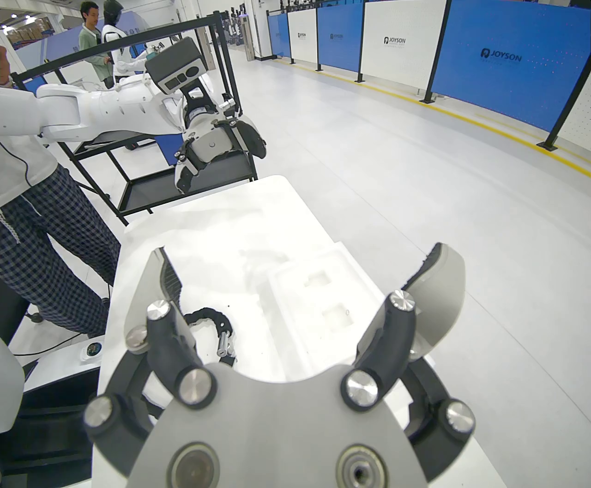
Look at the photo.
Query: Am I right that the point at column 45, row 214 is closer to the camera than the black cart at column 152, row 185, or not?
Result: yes
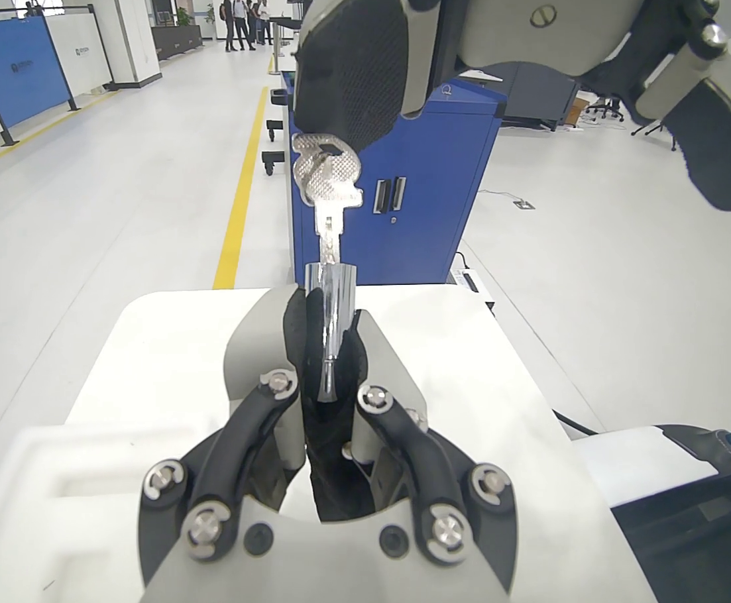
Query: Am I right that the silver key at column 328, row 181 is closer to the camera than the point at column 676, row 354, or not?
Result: yes
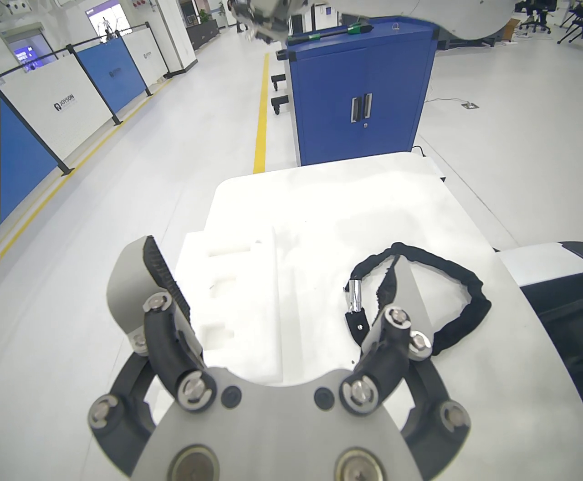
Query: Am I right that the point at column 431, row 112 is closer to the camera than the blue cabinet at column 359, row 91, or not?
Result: no
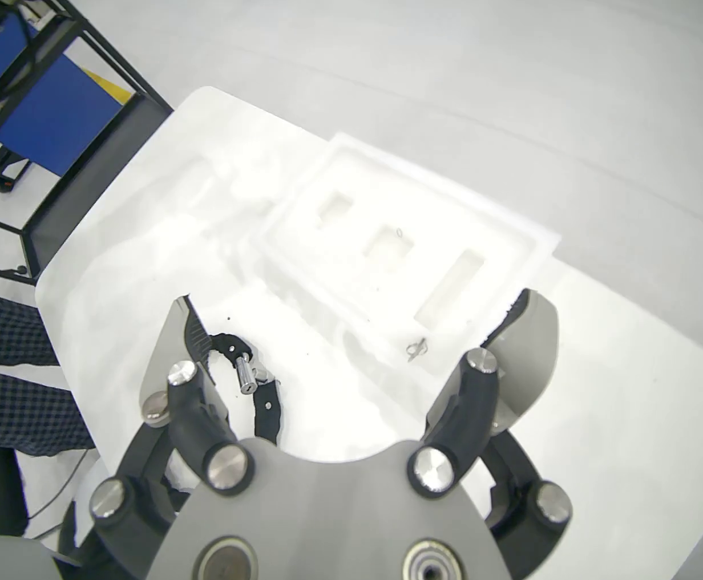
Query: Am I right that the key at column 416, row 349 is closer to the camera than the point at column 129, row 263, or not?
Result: yes
